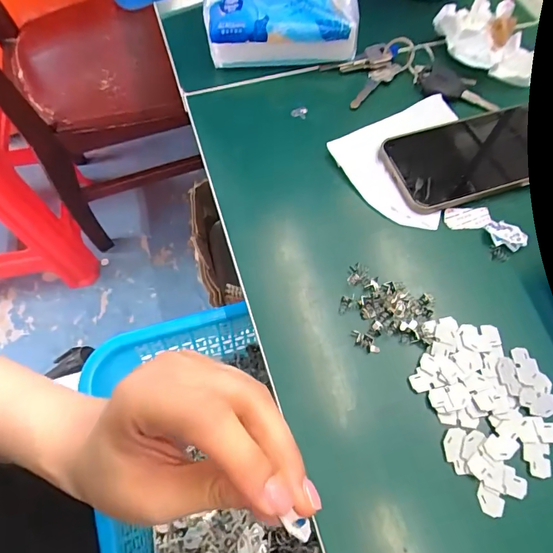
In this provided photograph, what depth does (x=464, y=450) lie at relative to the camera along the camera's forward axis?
10.09 inches

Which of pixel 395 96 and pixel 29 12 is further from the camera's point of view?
pixel 29 12

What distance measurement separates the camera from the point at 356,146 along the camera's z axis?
14.16 inches

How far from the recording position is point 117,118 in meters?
0.761

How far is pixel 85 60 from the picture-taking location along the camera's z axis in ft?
2.867

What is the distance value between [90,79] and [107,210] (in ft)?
1.541

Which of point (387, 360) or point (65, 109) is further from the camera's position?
point (65, 109)

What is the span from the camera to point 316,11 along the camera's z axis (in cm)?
37.5

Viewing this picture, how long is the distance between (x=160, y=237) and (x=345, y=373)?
3.161 ft

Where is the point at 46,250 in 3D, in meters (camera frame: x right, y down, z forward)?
(-0.543, -0.062, 0.963)

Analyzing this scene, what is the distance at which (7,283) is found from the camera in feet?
3.503

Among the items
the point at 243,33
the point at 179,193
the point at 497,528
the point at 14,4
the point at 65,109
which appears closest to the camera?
the point at 497,528

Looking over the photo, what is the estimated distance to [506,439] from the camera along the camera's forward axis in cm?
25.8

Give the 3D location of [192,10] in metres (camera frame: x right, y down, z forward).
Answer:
(-0.094, -0.299, 0.458)

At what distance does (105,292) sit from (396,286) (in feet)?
3.101

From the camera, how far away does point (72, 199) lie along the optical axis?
935mm

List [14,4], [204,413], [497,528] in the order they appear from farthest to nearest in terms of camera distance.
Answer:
[14,4], [497,528], [204,413]

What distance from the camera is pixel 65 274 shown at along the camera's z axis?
101.9 cm

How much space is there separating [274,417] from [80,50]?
97.7 centimetres

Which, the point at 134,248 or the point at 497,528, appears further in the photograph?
the point at 134,248

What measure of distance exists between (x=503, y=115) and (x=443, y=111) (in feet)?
0.192

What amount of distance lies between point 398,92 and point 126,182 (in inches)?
28.40

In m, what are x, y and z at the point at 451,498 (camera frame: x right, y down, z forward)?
(0.106, 0.134, 0.247)
